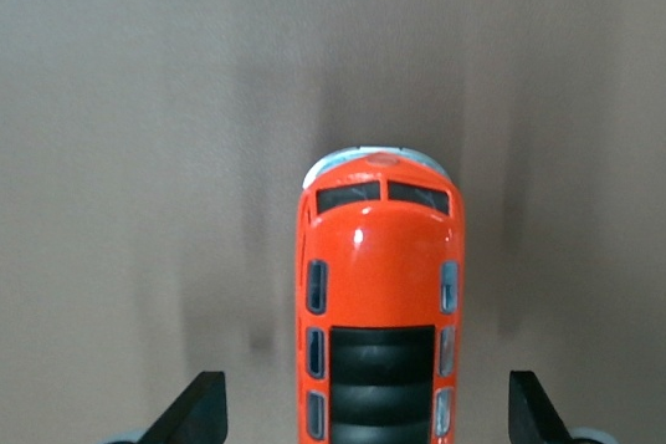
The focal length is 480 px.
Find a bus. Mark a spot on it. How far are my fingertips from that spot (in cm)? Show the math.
Where the fingertips would meet: at (368, 380), depth ~ 16.4 cm
Bus: at (379, 233), depth ~ 12.4 cm
Ahead = object depth - fingertip depth = 12.4 - 16.4 = -4.0 cm
Right of the fingertips ~ 0.5 cm
Down from the fingertips ~ -5.3 cm
Straight-line distance = sqrt(ahead**2 + right**2 + down**2) = sqrt((-4.0)**2 + 0.5**2 + (-5.3)**2) = 6.7 cm
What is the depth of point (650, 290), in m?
0.19
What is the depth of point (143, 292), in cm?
16.6
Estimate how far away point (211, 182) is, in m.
0.16
